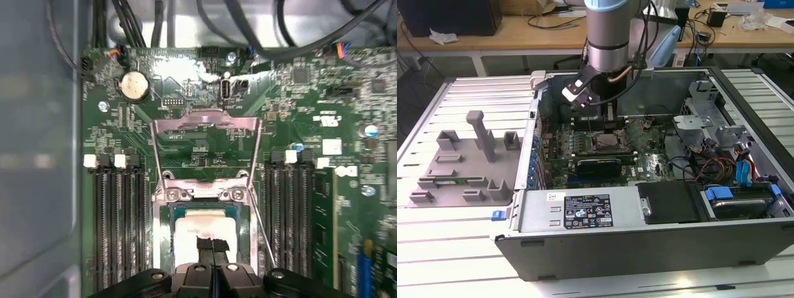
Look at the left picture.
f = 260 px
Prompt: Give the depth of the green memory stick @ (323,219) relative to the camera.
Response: 17 centimeters

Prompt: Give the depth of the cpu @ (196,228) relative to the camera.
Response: 18 centimeters

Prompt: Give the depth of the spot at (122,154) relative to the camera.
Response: 17 centimeters

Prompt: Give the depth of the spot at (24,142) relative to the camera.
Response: 13 centimeters

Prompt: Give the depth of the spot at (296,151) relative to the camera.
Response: 18 centimeters

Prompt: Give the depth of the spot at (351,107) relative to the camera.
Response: 19 centimeters

